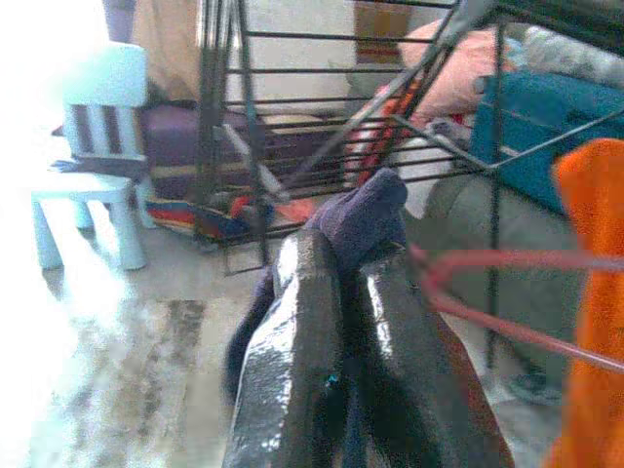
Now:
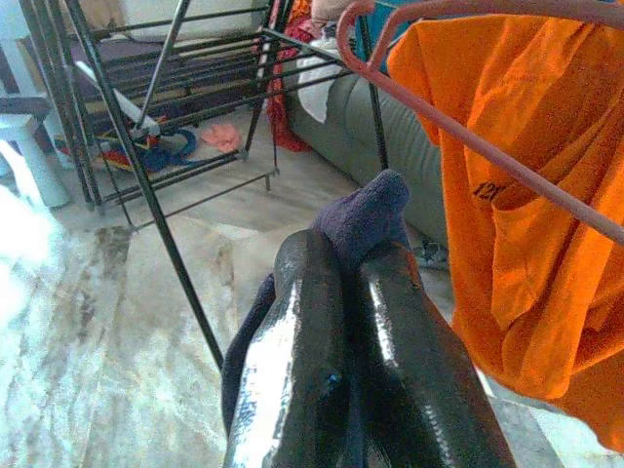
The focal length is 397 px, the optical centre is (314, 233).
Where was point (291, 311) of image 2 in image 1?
on the gripper
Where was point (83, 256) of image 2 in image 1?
[153, 331]
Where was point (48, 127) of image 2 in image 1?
[140, 189]
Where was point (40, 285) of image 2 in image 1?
[107, 360]
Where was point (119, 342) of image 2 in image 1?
[182, 449]
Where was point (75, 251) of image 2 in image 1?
[145, 323]
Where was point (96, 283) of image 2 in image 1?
[163, 366]
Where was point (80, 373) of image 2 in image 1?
out of view
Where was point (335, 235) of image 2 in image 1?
on the gripper
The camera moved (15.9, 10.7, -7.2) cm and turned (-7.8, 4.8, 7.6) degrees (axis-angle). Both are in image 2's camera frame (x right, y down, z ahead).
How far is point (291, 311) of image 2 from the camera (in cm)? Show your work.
In image 1: it moves with the camera, so can't triangulate
Depth ≈ 6.5 cm
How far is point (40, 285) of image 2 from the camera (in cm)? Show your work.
In image 1: (107, 360)
Lens distortion: small
Corrected for the turn = (107, 360) rotated by (7.8, -4.8, -7.6) degrees = (88, 335)
Parallax in y = 335 - 285 = 50 px
Pixels from centre = 335 - 233 = 102 px
Depth = (focal length · move down - pixels from centre · move ahead) / parallax = (397 · 10.7 - 102 · (-7.2)) / 50 = (4247.9 - (-734.4)) / 50 = 4982.3 / 50 = 99.6 cm
